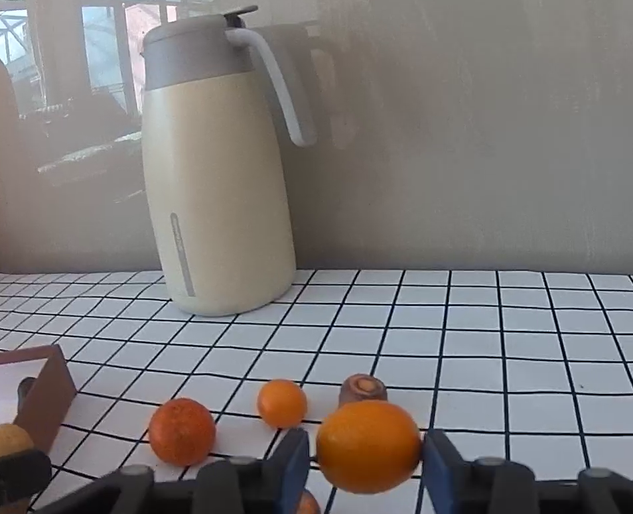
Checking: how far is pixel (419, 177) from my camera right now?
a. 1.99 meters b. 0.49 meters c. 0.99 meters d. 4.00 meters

b. 0.49 meters

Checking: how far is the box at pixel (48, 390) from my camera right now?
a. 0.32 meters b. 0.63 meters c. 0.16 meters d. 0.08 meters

a. 0.32 meters

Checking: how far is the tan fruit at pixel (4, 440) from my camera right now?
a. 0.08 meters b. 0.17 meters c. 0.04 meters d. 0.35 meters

b. 0.17 meters

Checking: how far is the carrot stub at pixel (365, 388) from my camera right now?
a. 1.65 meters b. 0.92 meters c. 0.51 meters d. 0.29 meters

d. 0.29 meters

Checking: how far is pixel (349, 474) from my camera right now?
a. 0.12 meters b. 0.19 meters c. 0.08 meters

a. 0.12 meters

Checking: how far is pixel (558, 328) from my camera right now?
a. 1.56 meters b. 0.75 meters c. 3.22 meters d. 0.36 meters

d. 0.36 meters

